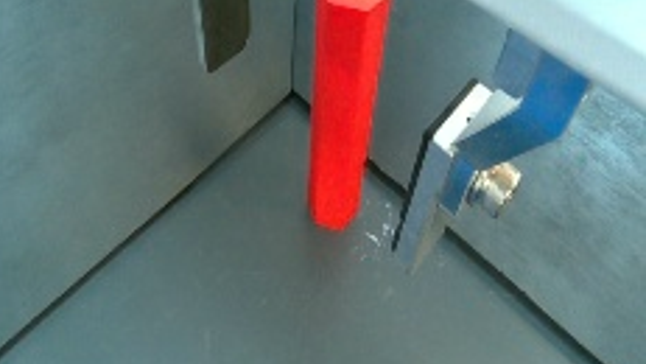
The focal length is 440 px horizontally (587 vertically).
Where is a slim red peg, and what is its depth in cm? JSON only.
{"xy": [344, 99], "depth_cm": 26.9}
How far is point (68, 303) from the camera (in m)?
0.323
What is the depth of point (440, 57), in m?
0.341
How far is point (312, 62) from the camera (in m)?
0.399
